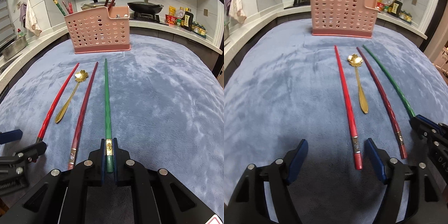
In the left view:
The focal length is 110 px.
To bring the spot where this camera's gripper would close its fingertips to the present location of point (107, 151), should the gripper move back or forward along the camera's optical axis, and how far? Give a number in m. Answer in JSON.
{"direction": "back", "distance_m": 0.020}

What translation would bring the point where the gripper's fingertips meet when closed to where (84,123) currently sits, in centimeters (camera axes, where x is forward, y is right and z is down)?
(1.9, -3.7, -2.6)

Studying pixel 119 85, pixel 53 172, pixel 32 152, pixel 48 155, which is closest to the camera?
pixel 53 172

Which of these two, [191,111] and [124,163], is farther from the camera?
[191,111]

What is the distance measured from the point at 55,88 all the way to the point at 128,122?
166 millimetres

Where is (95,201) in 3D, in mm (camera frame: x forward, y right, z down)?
(86, -18, 98)

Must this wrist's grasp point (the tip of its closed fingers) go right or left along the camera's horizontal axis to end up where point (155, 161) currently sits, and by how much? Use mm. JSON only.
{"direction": "right", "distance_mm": 52}

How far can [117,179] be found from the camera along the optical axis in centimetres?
6.2

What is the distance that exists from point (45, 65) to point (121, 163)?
14.51 inches

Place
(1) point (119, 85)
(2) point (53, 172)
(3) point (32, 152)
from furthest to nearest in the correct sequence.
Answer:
(1) point (119, 85)
(3) point (32, 152)
(2) point (53, 172)

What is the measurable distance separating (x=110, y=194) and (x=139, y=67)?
22.4 cm

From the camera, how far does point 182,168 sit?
0.308ft

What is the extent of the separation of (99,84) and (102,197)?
174 millimetres

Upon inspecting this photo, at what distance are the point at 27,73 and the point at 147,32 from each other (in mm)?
752

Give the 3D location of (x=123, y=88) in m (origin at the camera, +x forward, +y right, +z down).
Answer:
(0.177, 0.019, -0.040)

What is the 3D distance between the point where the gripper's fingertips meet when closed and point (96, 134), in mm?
22

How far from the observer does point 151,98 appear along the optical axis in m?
0.158

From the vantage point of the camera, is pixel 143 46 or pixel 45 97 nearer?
pixel 45 97

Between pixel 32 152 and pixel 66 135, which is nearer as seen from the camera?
pixel 32 152

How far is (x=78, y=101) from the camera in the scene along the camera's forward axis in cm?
17.1

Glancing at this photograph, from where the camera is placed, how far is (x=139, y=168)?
6.7cm

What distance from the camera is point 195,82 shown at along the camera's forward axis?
0.171 metres

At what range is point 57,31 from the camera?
0.545 metres

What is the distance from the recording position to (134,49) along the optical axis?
270mm

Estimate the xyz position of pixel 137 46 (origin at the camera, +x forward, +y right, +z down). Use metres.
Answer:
(0.284, 0.080, -0.205)

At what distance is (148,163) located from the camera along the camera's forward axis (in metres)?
0.106

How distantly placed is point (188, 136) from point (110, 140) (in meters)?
0.107
